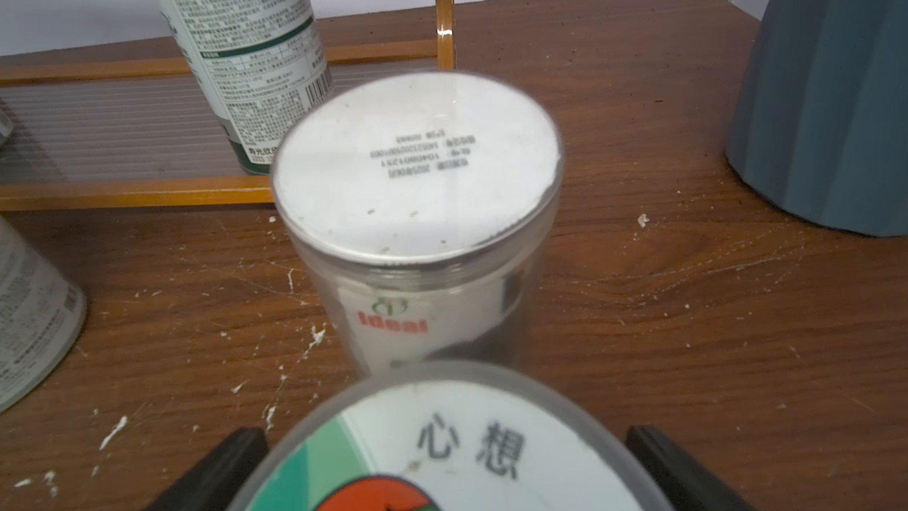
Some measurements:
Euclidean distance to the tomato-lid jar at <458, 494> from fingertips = 2.9 centimetres
